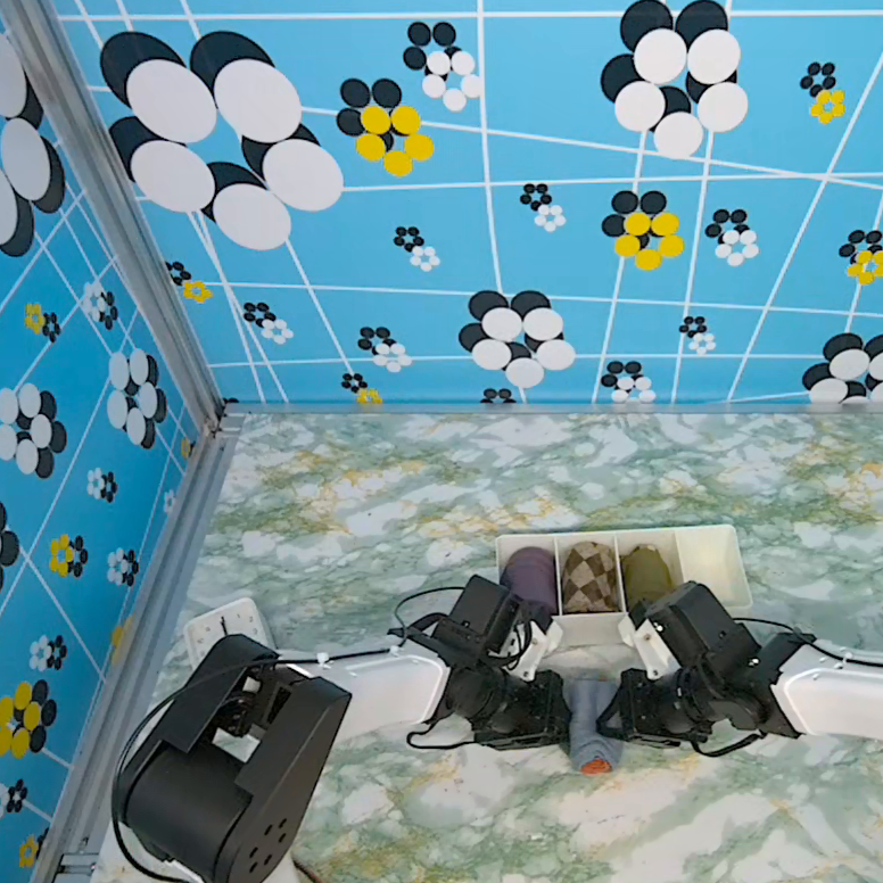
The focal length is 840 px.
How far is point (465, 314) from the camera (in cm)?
115.0
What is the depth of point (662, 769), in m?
0.89
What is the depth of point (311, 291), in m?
1.11
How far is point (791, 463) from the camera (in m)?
1.17
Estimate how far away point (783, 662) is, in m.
0.68
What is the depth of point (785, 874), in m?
0.83
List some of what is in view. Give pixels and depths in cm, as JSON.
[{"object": "grey blue striped sock", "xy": [593, 753], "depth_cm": 86.0}, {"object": "purple rolled sock", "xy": [529, 571], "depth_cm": 99.7}, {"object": "olive green rolled sock", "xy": [645, 571], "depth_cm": 99.0}, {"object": "brown argyle rolled sock", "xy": [589, 569], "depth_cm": 98.2}, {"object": "white divided storage box", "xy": [592, 582], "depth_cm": 97.5}]
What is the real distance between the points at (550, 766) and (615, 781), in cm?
7.0
